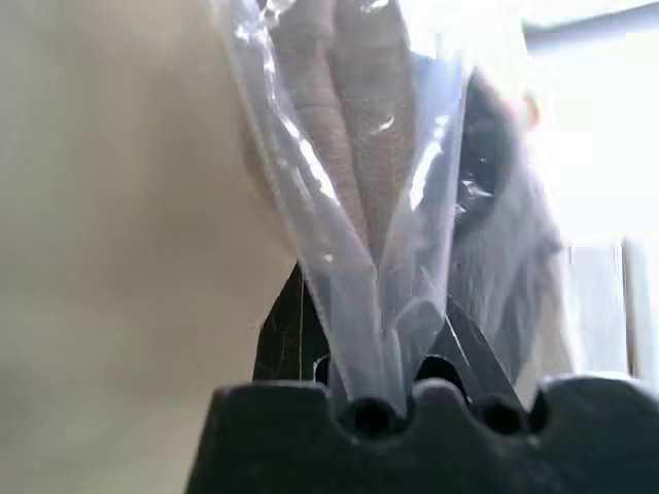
**camera distance: the spot at (312, 341) less than the spot at (15, 48)? Return JSON.**
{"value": true}

**How far away from the viewer does the spot at (91, 450) sit, in m? No need to be exact. Return JSON.**
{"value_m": 0.10}

**distance from camera to the spot at (104, 433), in m? No need to be exact. Return JSON.**
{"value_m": 0.10}

**How far off is the spot at (99, 423) from whoever took this picture, in m? No need to be exact. Return JSON.**
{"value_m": 0.10}

**Estimate how far from the lens the spot at (68, 447) is. Report lengths in m. No need to be exact. Return JSON.**
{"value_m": 0.09}

